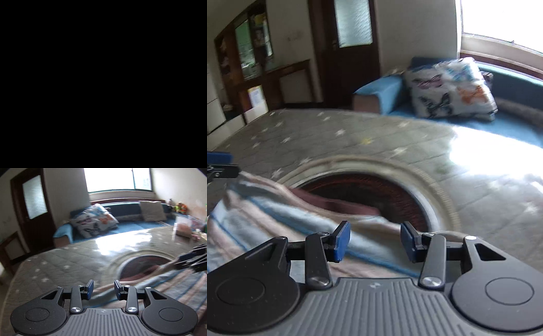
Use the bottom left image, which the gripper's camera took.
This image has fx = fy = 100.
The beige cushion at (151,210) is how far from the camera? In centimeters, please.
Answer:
162.4 centimeters.
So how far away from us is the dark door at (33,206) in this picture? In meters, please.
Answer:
1.504 meters.
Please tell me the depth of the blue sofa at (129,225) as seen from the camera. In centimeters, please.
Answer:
153.9 centimeters.
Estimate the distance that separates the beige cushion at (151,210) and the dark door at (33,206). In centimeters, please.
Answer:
257.6 centimeters.
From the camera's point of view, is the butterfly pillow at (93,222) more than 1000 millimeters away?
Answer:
Yes.
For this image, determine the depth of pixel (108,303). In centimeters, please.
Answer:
20.5 centimeters.
